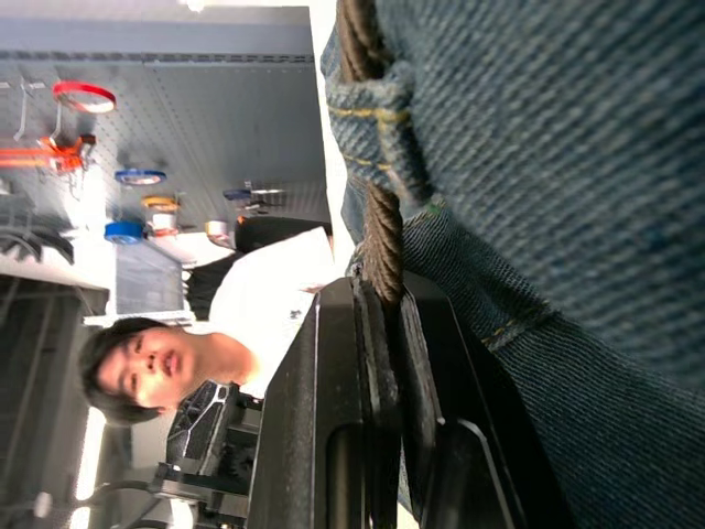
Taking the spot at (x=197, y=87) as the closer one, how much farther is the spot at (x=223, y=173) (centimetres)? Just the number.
32.2

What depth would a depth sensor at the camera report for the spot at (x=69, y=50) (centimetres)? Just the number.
66.2

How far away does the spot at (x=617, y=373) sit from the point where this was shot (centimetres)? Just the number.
8.1

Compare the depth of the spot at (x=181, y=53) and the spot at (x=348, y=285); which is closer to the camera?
spot at (x=348, y=285)

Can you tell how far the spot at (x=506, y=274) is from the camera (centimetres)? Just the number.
9.7

